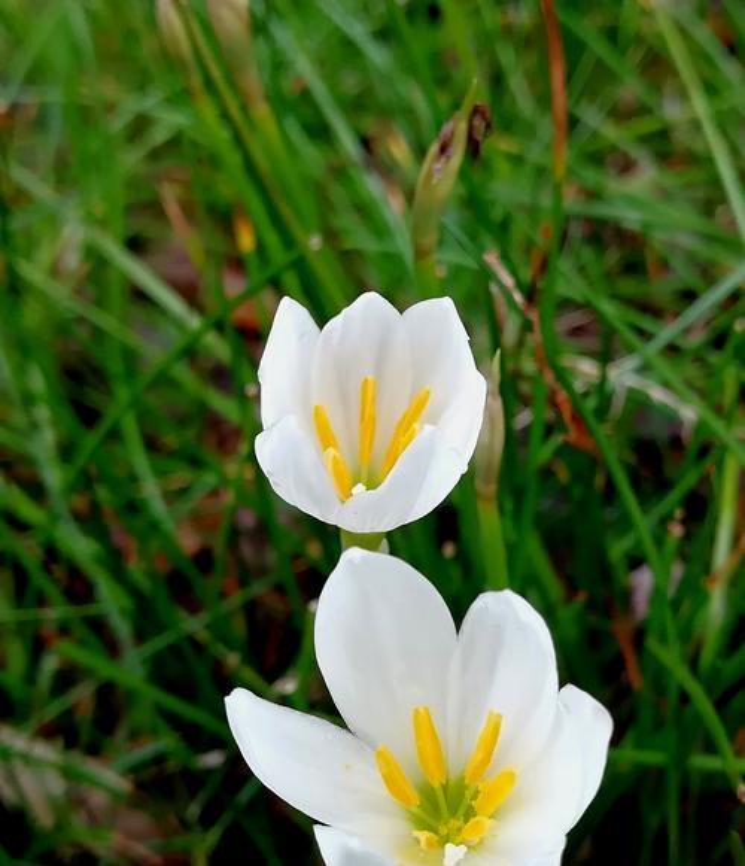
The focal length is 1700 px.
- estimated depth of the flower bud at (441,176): 0.251 m
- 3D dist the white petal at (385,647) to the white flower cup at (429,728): 0.012 m
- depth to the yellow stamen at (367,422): 0.244 m
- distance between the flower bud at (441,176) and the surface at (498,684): 0.076 m
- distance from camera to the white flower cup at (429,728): 0.228 m
